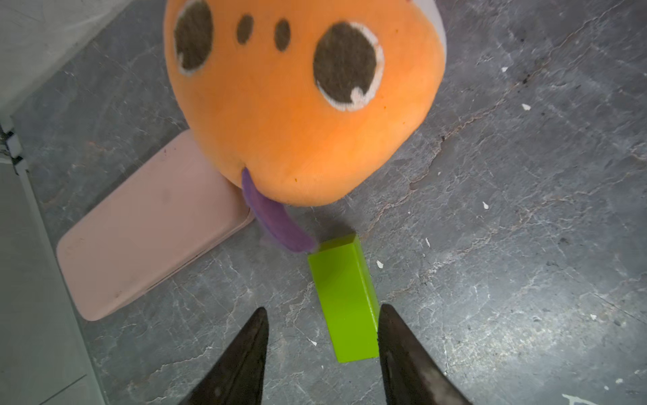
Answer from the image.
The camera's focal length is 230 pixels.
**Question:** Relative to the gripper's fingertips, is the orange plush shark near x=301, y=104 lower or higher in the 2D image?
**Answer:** higher

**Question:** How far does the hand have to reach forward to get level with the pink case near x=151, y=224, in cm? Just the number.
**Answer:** 6.6

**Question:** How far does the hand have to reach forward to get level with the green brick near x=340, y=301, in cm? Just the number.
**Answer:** 2.4

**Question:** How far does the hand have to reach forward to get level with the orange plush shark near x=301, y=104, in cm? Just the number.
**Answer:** 1.5

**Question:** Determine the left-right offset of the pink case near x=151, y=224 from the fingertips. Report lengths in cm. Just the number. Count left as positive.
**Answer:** 11.6

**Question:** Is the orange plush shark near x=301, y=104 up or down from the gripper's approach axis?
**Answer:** up

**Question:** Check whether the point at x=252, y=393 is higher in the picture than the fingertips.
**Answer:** no

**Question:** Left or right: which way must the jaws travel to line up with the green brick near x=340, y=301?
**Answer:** right

